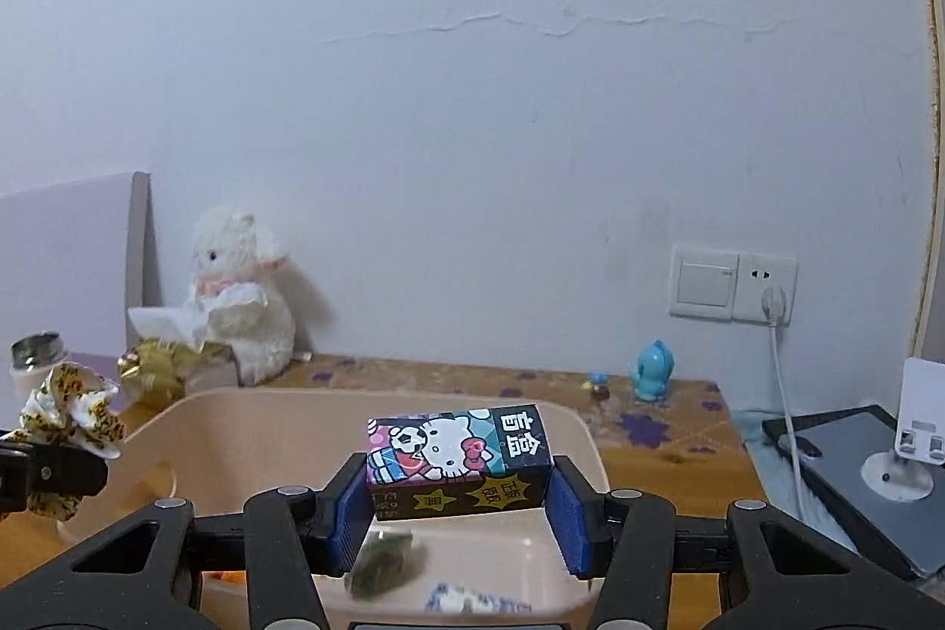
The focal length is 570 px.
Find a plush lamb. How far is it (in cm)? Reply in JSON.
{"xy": [236, 257], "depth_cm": 68.1}
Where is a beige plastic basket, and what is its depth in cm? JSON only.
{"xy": [220, 448], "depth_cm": 40.8}
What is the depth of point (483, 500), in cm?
13.6
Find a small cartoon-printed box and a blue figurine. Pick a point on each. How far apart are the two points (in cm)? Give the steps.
Small cartoon-printed box: pixel (471, 461), depth ≈ 13.4 cm
Blue figurine: pixel (656, 362), depth ≈ 63.9 cm
Gap across the image ≈ 22.3 cm
Depth gap = 63.9 - 13.4 = 50.5 cm
Straight-line distance = √(gap across the image² + depth gap²) = √(22.3² + 50.5²) = 55.2 cm
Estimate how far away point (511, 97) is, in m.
0.651
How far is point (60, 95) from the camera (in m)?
0.765
